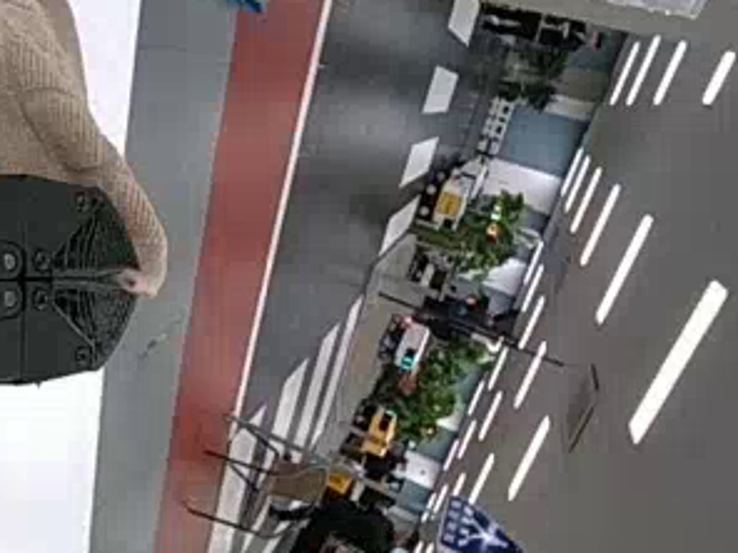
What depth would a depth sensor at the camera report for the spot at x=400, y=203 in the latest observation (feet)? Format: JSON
{"answer_ft": 23.3}
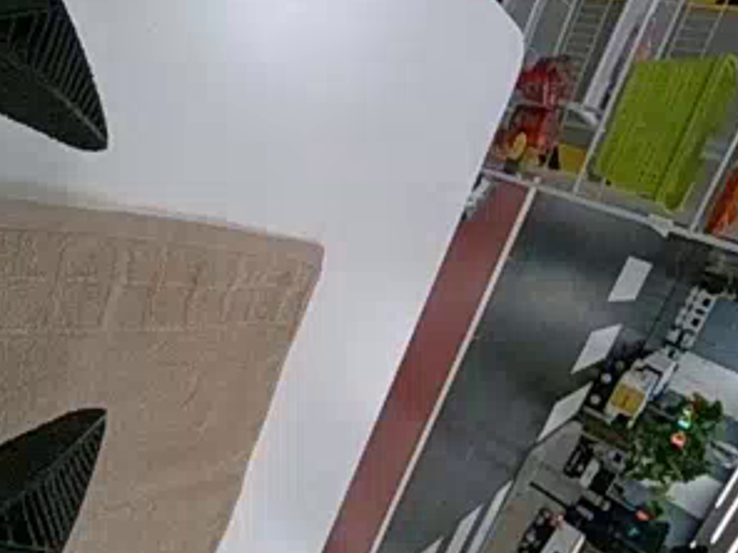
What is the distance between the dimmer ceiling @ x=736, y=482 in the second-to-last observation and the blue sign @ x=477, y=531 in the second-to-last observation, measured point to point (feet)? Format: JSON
{"answer_ft": 4.4}
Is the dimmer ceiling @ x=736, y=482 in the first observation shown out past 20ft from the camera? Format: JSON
{"answer": false}
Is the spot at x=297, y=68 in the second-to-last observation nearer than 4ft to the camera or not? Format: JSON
{"answer": false}
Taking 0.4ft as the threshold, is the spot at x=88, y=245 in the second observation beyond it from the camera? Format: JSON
{"answer": true}
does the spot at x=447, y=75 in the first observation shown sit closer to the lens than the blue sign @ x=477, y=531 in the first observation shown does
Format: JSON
{"answer": false}
